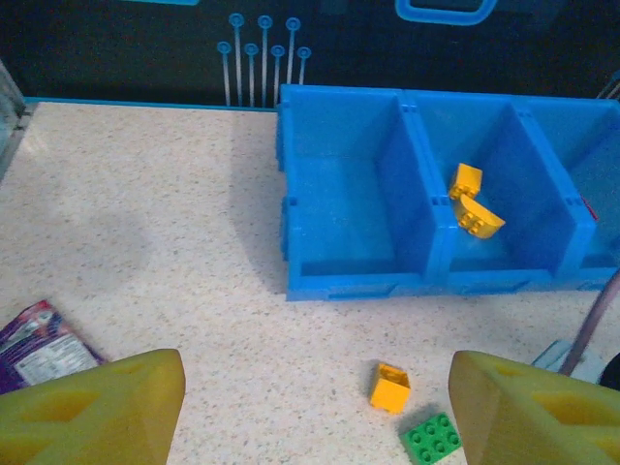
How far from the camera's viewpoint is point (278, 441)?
348mm

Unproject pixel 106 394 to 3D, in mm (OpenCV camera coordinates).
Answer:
(-37, 30, 68)

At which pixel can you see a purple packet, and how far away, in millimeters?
(44, 344), 342 millimeters

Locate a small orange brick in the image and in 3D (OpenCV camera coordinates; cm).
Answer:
(389, 387), at (7.6, 14.9, 35.8)

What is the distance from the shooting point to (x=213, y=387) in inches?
14.40

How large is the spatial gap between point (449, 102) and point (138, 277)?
16.80 inches

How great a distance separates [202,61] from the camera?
1.744ft

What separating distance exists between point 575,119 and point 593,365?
1.050 feet

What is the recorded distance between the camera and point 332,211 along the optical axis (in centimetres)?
49.0

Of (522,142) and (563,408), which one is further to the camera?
(522,142)

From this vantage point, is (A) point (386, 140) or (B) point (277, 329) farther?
(A) point (386, 140)

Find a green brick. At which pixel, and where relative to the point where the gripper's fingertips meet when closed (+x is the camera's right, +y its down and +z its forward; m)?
[433,438], offset (0.113, 0.157, 0.254)

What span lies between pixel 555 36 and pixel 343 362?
1.773ft

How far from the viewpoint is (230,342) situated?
39.0 cm

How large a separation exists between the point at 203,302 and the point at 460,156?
1.340 feet

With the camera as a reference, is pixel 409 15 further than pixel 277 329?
Yes

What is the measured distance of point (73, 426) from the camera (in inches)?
2.29

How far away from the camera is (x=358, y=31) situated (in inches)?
20.03

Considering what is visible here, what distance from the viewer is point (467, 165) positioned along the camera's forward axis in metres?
0.517

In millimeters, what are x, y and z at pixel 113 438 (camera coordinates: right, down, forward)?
(-33, 35, 63)
